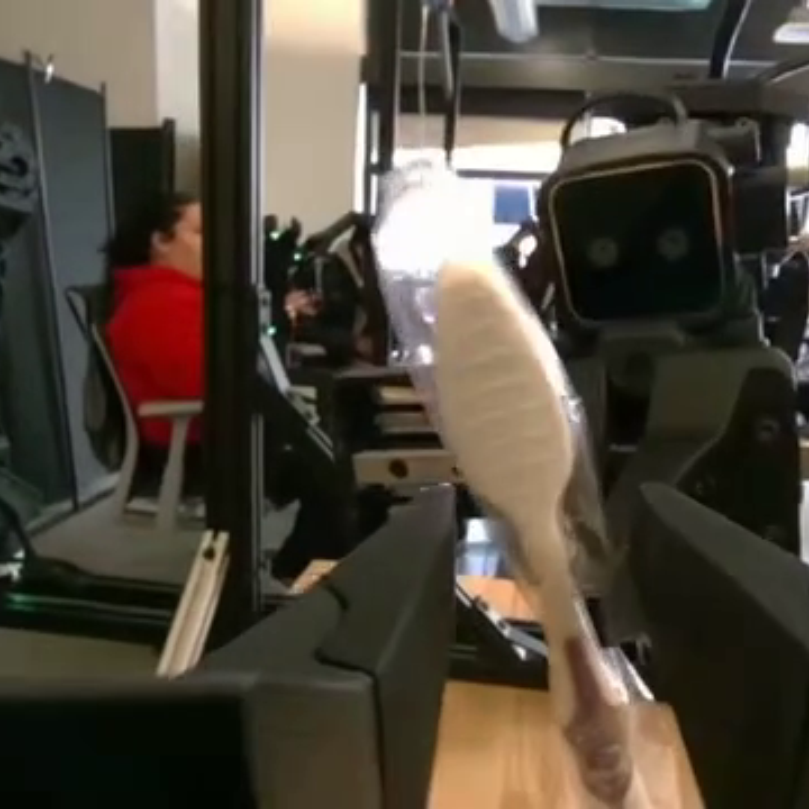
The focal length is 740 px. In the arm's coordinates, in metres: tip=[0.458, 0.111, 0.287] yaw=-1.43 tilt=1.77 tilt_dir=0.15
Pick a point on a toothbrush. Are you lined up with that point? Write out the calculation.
Toothbrush: at (500, 378)
Spot straight below the gripper: (559, 521)
Gap right in the picture ≈ -0.009 m
Gap up in the picture ≈ -0.007 m (measured parallel to the ground, though from here the point appears above the landing spot)
Picture right, in the arm's axes = (cos(yaw), sin(yaw)) = (cos(-1.43), sin(-1.43)) = (0.140, -0.990)
Picture up, in the arm's axes = (-sin(yaw), cos(yaw)) = (0.990, 0.140)
Move = gap right × picture right + gap up × picture up = -0.009 × (0.140, -0.990) + (-0.007) × (0.990, 0.140) = (-0.008, 0.008) m
Goal = tip + move = (0.458, 0.111) + (-0.008, 0.008) = (0.450, 0.119) m
Distance to move = √((-0.008)² + 0.008²) = 0.011 m
Lined up (within 0.02 m)? 0.011 < 0.02, so yes
